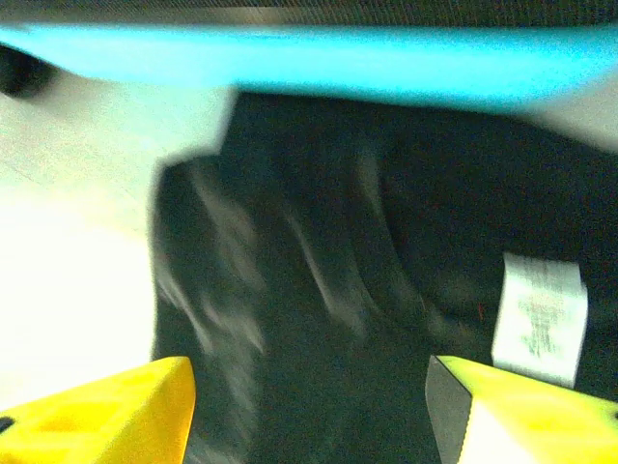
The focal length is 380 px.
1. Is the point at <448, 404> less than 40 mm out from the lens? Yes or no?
No
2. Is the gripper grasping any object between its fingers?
No, the gripper does not appear to be grasping anything between its fingers.
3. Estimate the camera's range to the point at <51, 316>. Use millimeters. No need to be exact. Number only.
281
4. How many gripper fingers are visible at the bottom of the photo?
Two gripper fingers are visible.
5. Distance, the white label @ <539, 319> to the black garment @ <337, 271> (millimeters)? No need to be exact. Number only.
96
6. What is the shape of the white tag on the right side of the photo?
The white tag is roughly rectangular.
